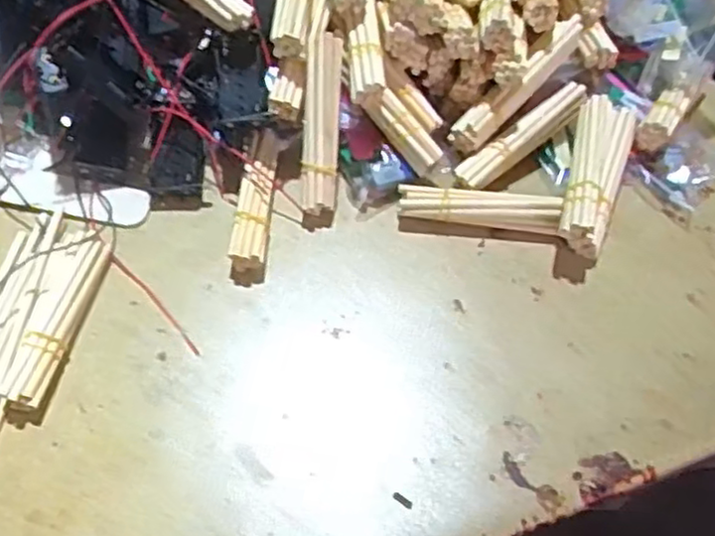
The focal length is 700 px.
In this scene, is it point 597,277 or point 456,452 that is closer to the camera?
point 456,452

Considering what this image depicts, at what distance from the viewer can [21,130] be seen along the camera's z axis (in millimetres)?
444

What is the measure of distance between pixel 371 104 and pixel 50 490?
0.27 m

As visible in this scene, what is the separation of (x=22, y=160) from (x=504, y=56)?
30.4 centimetres

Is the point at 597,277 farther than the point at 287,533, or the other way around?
the point at 597,277

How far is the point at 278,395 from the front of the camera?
36.9 cm

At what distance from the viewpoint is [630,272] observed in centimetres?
41.8

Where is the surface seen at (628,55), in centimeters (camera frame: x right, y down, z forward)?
(18.9, -14.8, 48.8)

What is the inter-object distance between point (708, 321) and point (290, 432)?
24.3cm

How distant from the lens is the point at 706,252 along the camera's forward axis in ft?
1.41

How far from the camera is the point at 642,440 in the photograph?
1.183ft

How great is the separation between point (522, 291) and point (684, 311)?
92mm

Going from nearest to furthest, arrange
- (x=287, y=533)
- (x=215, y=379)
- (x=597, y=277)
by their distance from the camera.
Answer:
1. (x=287, y=533)
2. (x=215, y=379)
3. (x=597, y=277)

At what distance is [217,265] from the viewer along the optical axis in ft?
1.35

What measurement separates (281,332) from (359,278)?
0.06m

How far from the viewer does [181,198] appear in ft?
1.43

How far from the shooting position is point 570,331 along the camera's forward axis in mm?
395

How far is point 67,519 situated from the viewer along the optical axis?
331 millimetres

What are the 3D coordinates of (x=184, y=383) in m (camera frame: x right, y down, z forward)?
(-0.092, 0.061, 0.371)

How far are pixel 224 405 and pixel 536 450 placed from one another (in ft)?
0.53

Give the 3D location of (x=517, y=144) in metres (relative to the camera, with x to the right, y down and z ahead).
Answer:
(0.099, -0.077, 0.435)

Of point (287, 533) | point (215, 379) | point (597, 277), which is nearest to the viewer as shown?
point (287, 533)
